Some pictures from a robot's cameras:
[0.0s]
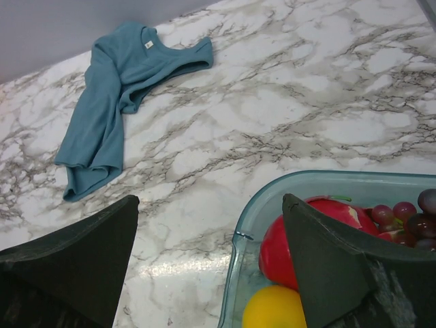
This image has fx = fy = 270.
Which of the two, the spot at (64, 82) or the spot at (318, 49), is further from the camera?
spot at (64, 82)
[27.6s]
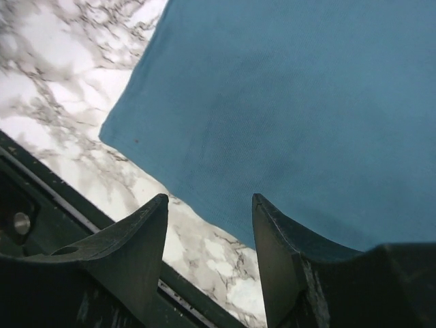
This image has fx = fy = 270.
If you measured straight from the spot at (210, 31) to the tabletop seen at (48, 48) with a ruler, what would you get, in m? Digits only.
0.214
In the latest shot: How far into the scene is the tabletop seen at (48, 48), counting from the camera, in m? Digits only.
0.319
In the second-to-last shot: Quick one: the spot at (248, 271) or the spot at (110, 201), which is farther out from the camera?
spot at (110, 201)
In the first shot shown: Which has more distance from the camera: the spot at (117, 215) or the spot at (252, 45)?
spot at (252, 45)
